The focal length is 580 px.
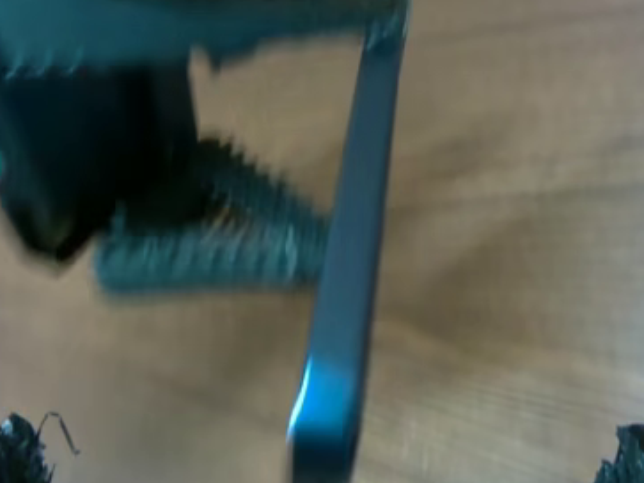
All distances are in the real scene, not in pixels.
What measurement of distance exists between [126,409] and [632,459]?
40.4 cm

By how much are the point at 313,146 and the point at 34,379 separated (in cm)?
32.6

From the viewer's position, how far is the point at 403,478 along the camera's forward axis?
291mm

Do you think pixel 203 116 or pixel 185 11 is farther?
pixel 203 116

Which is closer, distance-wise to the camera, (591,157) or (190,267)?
(190,267)

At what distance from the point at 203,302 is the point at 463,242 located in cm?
20.4

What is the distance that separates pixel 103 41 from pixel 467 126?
0.28m

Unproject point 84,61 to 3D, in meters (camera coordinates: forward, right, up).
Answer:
(0.119, -0.049, 0.037)

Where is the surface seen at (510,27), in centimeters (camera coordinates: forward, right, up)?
(37.6, 12.5, 14.1)

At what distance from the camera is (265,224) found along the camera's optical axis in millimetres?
183

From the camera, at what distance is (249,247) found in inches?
6.82

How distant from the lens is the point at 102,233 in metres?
0.18

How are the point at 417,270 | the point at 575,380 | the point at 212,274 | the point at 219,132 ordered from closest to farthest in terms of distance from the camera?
1. the point at 212,274
2. the point at 575,380
3. the point at 417,270
4. the point at 219,132

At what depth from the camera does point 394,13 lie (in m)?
0.12

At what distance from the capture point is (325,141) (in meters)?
0.43

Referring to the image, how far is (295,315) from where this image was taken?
37.7 cm

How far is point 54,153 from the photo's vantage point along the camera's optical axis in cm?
14.8

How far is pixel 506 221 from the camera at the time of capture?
0.32 meters

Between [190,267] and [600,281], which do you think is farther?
[600,281]

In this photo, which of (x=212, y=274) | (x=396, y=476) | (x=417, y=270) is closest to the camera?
(x=212, y=274)

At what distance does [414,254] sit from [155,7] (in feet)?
0.84

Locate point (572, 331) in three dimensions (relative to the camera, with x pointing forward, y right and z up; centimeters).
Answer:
(27.4, 12.1, -4.3)

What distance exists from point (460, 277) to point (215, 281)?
187 millimetres
